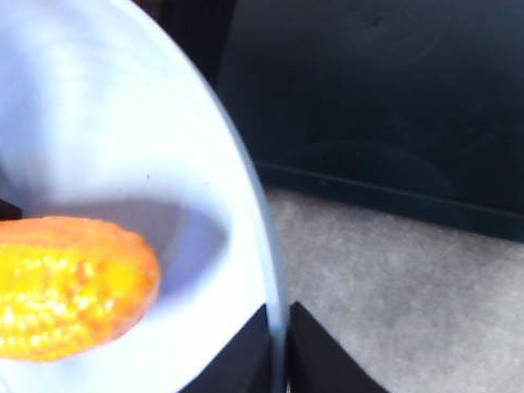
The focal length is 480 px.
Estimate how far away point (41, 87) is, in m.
0.165
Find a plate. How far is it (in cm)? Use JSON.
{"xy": [69, 108], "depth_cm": 16.4}
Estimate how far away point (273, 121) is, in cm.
24.4
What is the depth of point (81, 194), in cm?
17.0
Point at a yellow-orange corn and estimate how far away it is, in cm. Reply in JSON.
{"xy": [45, 288], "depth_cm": 13.8}
